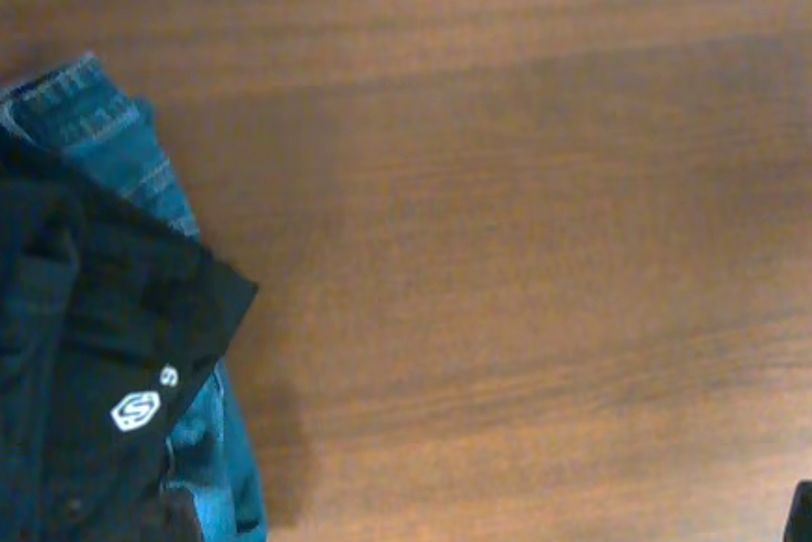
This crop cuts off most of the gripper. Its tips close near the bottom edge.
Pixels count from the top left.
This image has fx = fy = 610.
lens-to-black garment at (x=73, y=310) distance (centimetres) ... 27
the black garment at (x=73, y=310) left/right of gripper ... left
